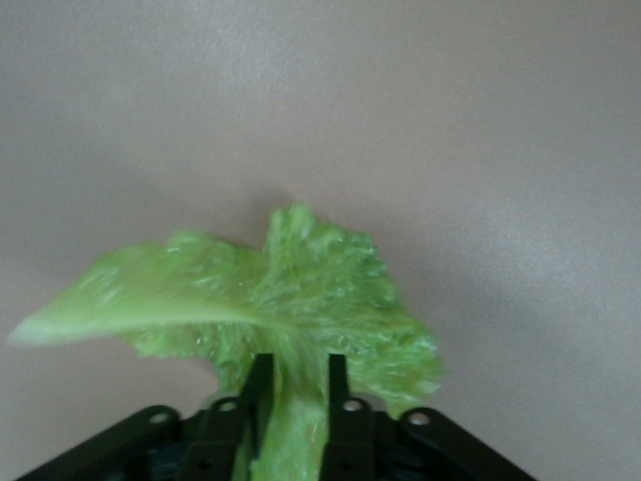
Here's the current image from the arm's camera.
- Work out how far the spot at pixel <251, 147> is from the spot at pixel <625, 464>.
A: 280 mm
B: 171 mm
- A: 280 mm
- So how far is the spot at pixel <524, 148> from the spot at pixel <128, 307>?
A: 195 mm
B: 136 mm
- A: 195 mm
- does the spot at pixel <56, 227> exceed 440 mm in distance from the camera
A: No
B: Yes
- A: No
